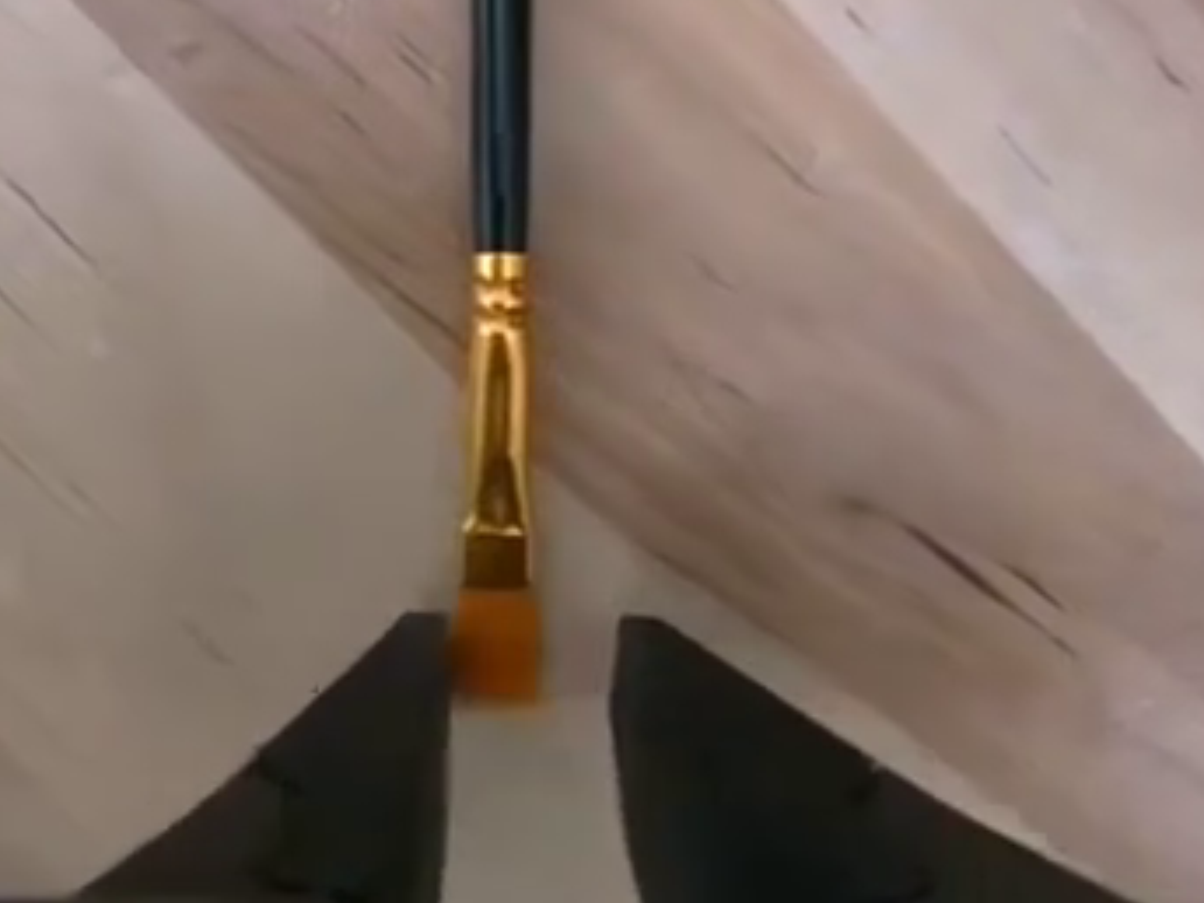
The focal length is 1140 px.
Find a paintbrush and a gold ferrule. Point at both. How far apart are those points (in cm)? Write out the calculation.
Paintbrush: pixel (495, 621), depth ≈ 9.7 cm
Gold ferrule: pixel (495, 523), depth ≈ 9.6 cm
Offset in the image plane ≈ 0.8 cm
Depth offset = 9.7 - 9.6 = 0.1 cm
Total distance = sqrt(offset in the image plane^2 + depth offset^2) = sqrt(0.8^2 + 0.1^2) = 0.8 cm
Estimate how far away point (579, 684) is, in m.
0.10
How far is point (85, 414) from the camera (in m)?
0.09
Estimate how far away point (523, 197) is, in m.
0.09
